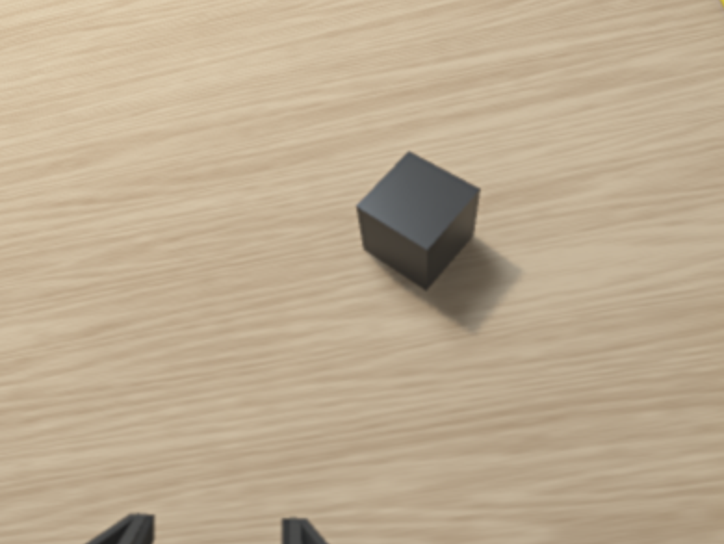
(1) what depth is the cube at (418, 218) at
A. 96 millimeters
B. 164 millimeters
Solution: B. 164 millimeters
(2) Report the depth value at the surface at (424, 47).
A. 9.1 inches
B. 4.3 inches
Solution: A. 9.1 inches
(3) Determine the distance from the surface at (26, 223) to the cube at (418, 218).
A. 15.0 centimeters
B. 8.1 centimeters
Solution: A. 15.0 centimeters
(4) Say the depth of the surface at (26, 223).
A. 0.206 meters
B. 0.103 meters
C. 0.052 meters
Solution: A. 0.206 meters
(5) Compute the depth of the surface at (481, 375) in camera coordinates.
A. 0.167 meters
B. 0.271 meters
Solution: A. 0.167 meters
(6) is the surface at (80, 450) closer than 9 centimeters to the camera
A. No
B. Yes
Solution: A. No
